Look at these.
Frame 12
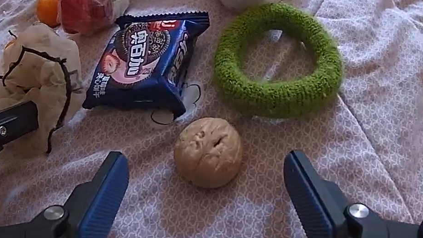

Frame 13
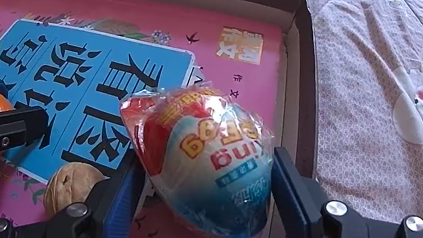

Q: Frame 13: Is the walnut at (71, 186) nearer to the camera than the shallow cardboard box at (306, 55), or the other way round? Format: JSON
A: {"answer": "walnut"}
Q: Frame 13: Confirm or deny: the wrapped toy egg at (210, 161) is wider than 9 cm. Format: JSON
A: {"answer": false}
